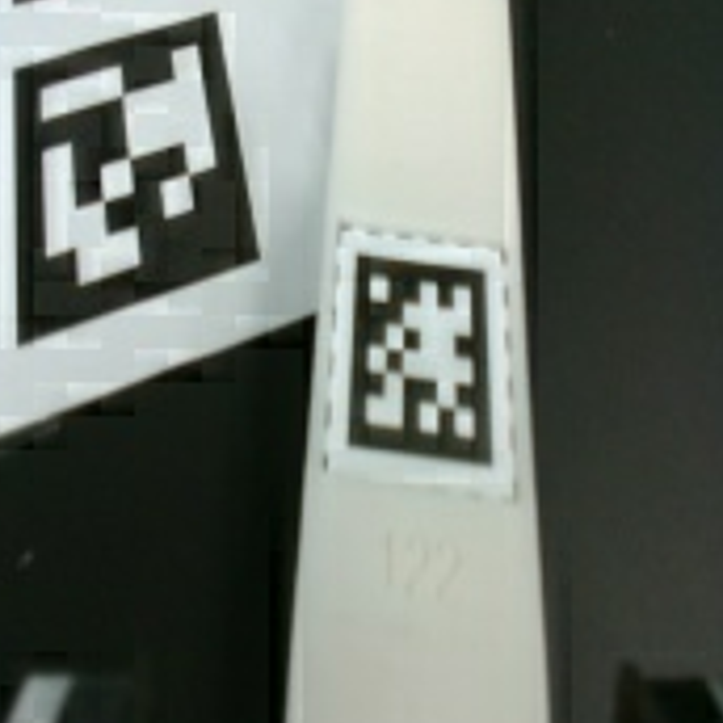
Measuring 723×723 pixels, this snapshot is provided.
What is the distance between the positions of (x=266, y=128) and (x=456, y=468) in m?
0.083

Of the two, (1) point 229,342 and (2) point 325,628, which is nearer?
(2) point 325,628

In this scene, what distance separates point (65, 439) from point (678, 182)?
0.437ft

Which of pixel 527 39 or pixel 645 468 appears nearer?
pixel 645 468

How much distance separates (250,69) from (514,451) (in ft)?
0.317

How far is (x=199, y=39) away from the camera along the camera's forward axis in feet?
0.534

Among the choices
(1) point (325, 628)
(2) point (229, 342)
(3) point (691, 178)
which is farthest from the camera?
(3) point (691, 178)

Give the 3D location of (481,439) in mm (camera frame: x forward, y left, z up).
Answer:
(90, -16, -6)

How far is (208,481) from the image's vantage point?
12.0 centimetres

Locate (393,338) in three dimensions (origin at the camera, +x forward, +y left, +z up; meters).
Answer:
(0.095, -0.005, 0.002)

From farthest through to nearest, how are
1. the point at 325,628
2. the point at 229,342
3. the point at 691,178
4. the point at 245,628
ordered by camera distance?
the point at 691,178
the point at 229,342
the point at 245,628
the point at 325,628

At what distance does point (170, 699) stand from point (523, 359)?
63 millimetres

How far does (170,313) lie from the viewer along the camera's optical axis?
0.437 feet

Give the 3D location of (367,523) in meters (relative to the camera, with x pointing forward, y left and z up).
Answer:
(0.085, -0.001, -0.012)

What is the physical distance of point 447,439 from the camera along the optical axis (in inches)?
3.53

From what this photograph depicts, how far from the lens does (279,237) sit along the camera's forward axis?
14.2cm

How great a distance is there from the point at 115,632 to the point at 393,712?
5.5 centimetres

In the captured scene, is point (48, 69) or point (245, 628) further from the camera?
point (48, 69)

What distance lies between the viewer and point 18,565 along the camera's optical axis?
0.370 feet

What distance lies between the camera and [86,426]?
0.123 m

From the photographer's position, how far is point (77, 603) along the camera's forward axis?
0.364 feet

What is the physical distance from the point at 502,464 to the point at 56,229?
10.0cm

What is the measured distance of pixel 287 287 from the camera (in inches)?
5.39
